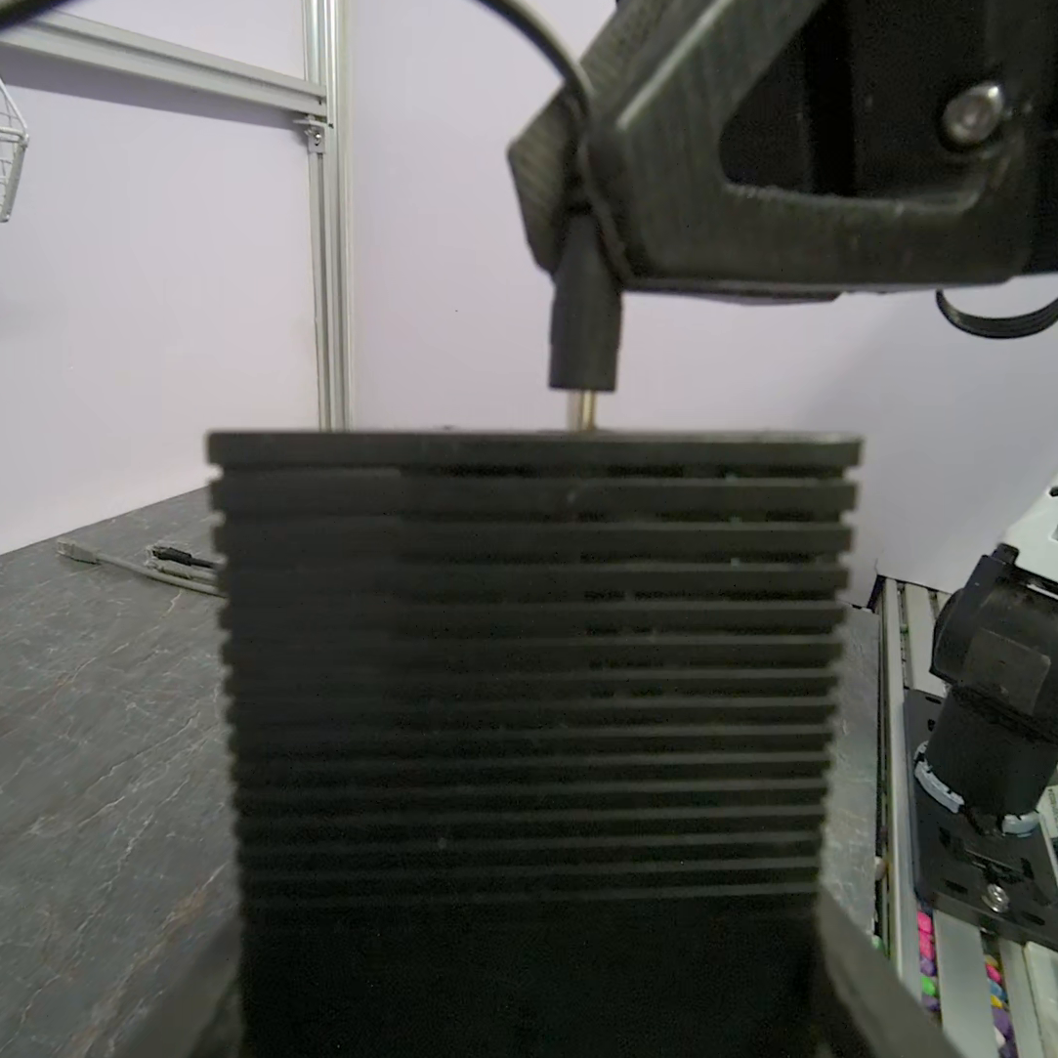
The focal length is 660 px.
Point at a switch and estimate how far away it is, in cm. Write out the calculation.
Position in the image: (532, 674)
Edges: (232, 783), (827, 783)
Size in the image = 827 − 232 = 595 px
Real size ≈ 6.3 cm
Distance = focal length × real size ÷ size in the image = 660 × 6.3 ÷ 595 = 7.0 cm
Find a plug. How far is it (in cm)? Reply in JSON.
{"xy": [581, 317], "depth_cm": 7.4}
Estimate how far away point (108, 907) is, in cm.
30.7
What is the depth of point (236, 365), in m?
0.801
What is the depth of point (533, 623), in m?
0.067
